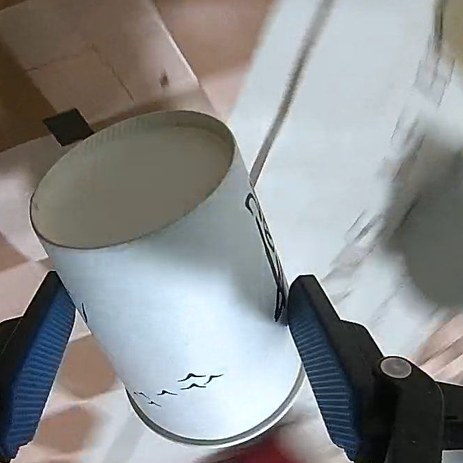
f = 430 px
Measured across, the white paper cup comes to 5.1 cm.
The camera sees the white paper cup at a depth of 9.0 cm.
